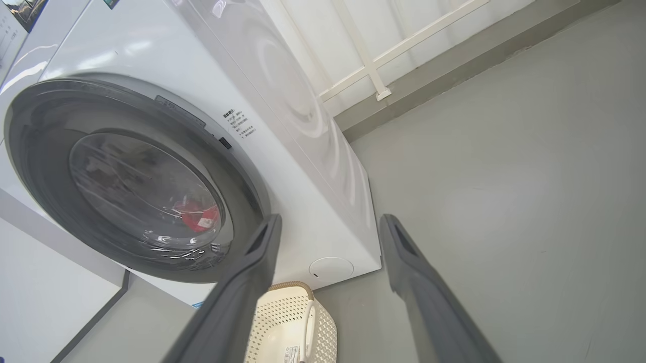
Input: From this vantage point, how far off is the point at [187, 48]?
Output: The point at [187, 48] appears at a camera distance of 32.6 centimetres.
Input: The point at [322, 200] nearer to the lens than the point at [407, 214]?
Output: Yes.
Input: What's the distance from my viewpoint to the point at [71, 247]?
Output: The distance from the camera to the point at [71, 247] is 143.9 centimetres.
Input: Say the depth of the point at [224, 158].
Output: Measured from the camera, the point at [224, 158] is 36.7 centimetres away.
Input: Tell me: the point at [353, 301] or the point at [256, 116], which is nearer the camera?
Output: Looking at the point at [353, 301] and the point at [256, 116], the camera sits closer to the point at [256, 116].
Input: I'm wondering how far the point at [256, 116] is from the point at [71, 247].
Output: distance from the point at [71, 247] to the point at [256, 116] is roughly 180.7 centimetres
